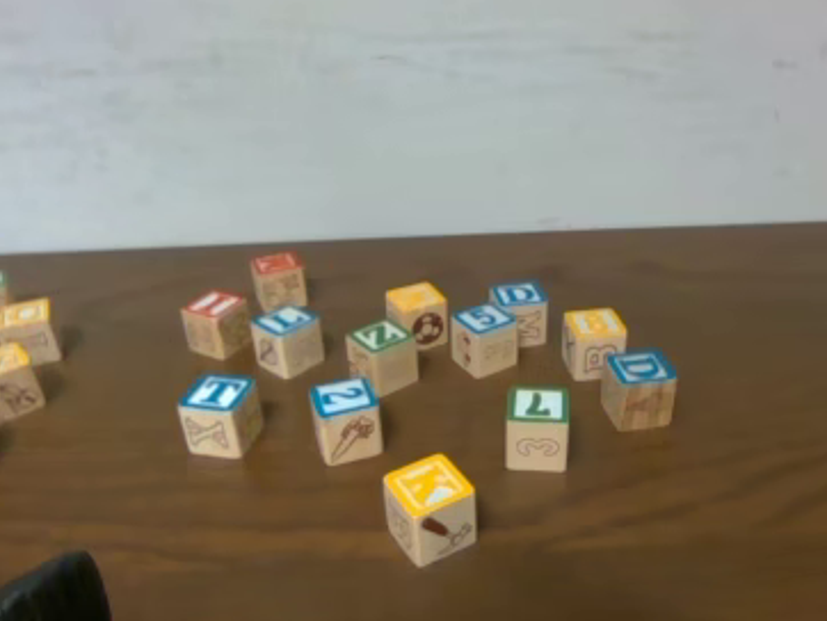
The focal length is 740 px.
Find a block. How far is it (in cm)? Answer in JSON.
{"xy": [426, 489], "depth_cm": 30.8}
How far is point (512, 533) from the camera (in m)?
0.329
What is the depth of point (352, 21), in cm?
53.5
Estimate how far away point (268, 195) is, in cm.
59.4
